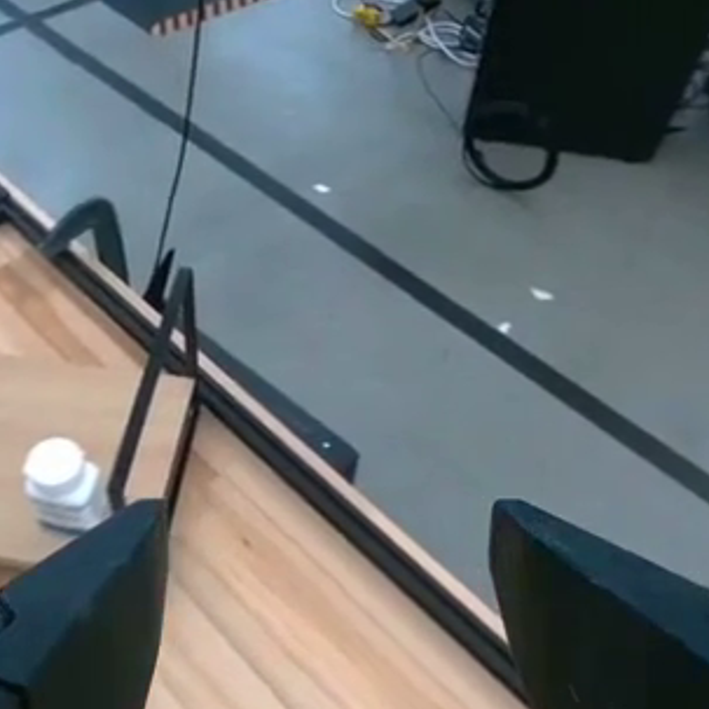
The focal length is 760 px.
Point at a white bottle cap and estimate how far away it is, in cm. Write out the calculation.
Pixel: (54, 471)
Edges: (34, 487), (78, 444)
Apparent span = √((78 - 34)² + (487 - 444)²) = 62 px
Actual span ≈ 4.2 cm
Depth = focal length × actual span / apparent span = 760 × 4.2 / 62 = 51.5 cm
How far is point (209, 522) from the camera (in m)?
0.65
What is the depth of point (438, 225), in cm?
221.2
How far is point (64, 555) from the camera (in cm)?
8.5
